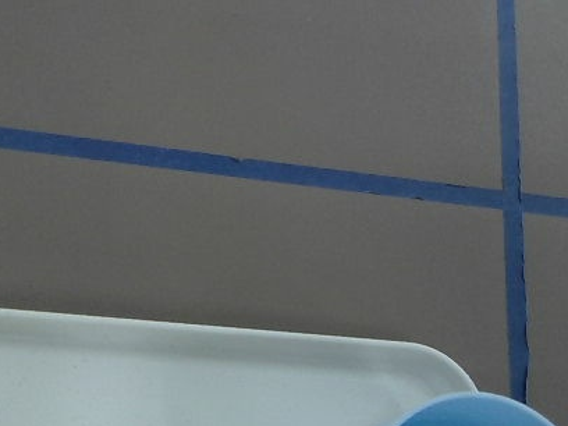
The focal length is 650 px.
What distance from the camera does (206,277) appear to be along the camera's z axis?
276 mm

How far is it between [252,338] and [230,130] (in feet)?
0.317

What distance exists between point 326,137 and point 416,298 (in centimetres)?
8.6

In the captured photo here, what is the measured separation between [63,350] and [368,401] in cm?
12.5

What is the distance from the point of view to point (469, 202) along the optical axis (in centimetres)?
30.5

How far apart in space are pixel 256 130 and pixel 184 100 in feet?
0.117

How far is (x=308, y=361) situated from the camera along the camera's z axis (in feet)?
0.879

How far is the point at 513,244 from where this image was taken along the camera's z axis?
0.988ft

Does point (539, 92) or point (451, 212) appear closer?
point (451, 212)

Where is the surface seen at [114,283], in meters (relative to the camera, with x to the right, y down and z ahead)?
(-0.070, 0.029, 0.269)

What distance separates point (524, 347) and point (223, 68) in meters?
0.188

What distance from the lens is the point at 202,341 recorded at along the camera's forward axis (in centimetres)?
26.3

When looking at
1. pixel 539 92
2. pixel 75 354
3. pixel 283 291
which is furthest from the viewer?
pixel 539 92

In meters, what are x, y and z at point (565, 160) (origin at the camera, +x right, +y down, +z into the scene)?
(0.140, -0.026, 0.319)

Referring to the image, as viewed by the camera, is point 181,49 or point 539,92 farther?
point 539,92

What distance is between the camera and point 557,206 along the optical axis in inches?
12.23

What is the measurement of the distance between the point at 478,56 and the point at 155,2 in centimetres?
16.3

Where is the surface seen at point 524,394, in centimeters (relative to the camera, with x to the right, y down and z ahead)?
(10.5, 8.0, 27.9)

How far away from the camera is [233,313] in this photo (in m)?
0.272

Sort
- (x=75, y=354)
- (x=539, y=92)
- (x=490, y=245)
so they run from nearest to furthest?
(x=75, y=354) → (x=490, y=245) → (x=539, y=92)

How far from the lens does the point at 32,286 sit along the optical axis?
0.264 meters

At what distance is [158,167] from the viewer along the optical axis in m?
0.288

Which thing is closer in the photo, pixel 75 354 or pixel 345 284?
pixel 75 354
